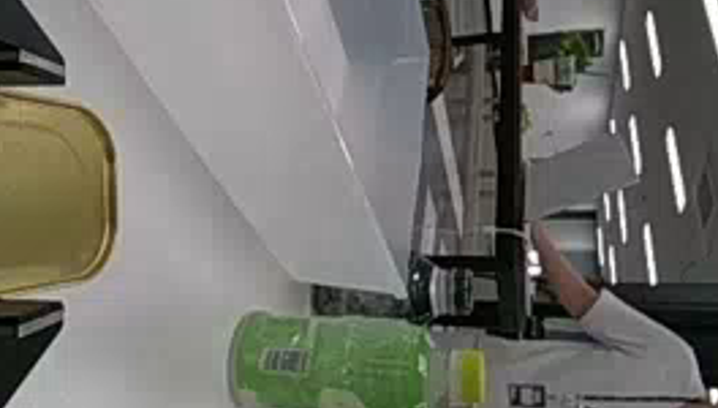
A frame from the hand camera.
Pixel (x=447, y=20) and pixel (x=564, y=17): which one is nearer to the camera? Pixel (x=447, y=20).
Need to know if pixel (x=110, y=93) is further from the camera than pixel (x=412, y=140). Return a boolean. False
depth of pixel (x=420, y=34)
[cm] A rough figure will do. 56 centimetres.
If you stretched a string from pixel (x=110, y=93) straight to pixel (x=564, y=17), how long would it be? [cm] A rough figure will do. 1014 centimetres.
